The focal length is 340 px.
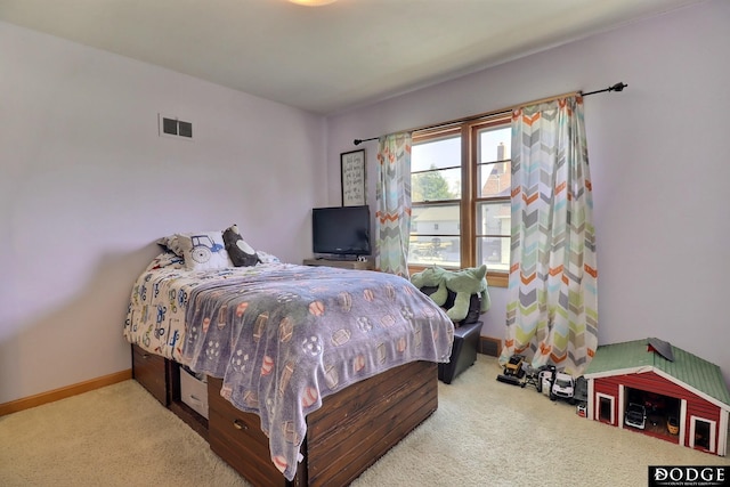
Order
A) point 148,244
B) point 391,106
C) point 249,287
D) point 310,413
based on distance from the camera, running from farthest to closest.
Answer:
1. point 391,106
2. point 148,244
3. point 249,287
4. point 310,413

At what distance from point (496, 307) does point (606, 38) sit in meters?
2.20

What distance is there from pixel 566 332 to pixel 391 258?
1675 millimetres

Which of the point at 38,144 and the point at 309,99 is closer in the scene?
the point at 38,144

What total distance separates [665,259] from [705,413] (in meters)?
0.97

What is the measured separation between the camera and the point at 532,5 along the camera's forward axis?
209 cm

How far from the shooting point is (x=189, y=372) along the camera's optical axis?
6.72 ft

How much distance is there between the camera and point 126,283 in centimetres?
269

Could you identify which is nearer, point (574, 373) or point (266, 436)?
point (266, 436)

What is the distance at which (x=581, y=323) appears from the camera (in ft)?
8.14

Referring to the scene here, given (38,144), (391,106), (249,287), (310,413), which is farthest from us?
(391,106)

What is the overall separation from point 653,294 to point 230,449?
277 centimetres

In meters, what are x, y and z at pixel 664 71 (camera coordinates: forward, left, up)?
(2.22, -1.98, 1.14)

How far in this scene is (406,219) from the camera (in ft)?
11.4

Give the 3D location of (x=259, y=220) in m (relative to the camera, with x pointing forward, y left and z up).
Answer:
(3.58, 1.13, 0.24)

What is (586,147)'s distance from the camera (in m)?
2.48

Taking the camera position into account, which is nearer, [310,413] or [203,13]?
[310,413]

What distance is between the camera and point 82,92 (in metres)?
2.47

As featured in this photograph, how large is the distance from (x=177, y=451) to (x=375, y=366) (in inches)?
46.3

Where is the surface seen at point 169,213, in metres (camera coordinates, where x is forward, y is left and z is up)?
(2.91, 1.70, 0.26)

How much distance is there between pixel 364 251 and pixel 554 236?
1816 millimetres

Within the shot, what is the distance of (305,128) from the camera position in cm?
403

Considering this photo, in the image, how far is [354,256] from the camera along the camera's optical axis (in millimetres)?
3768
